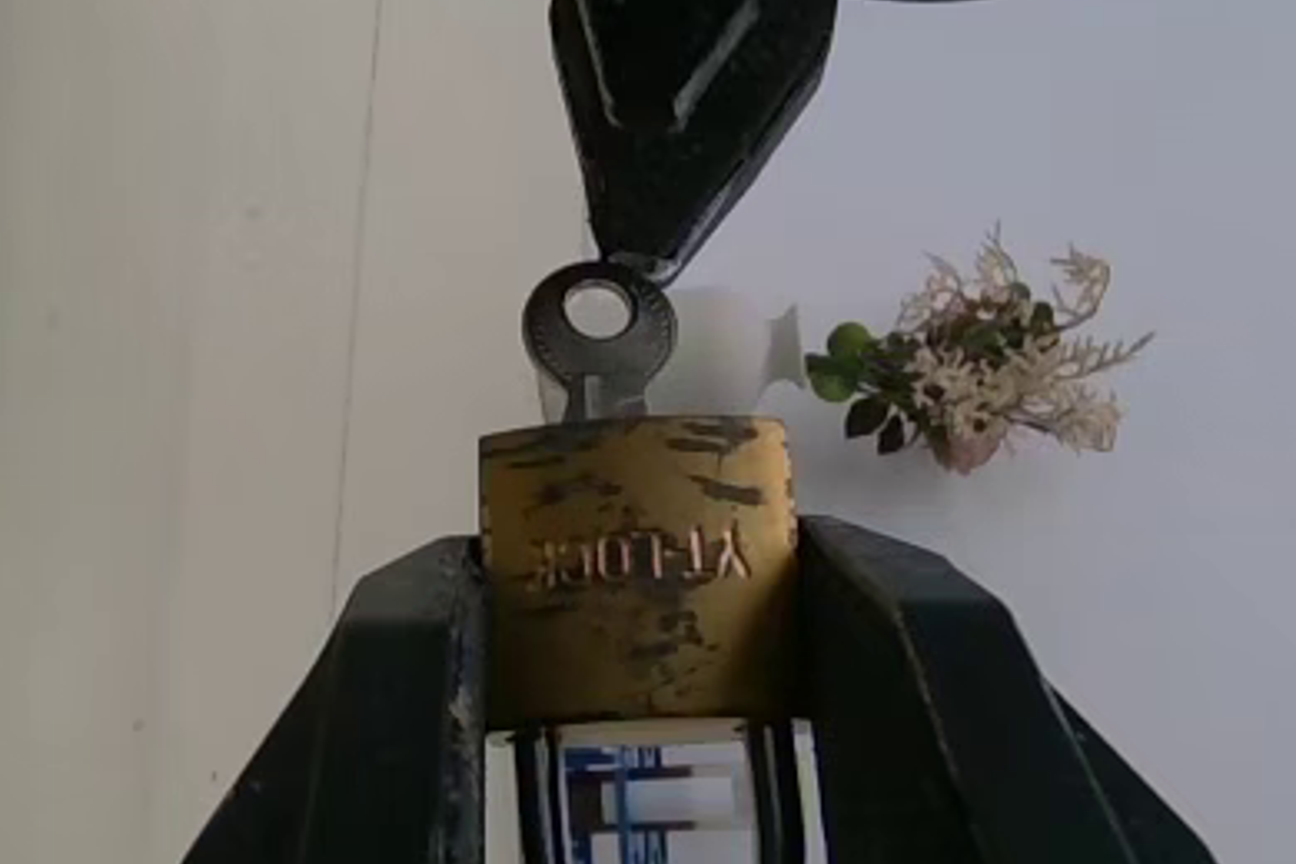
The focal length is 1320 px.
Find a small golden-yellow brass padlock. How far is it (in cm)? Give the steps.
Position in the image: (639, 536)
Edge pixels: (491, 578), (793, 566)
Apparent size = sqrt((793 - 491)^2 + (578 - 566)^2) = 302 px
Actual size ≈ 2.2 cm
Distance from the camera = focal length * actual size / apparent size = 1320 * 2.2 / 302 = 9.6 cm
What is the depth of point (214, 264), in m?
0.30
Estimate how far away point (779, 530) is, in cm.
9.7
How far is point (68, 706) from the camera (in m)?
0.23
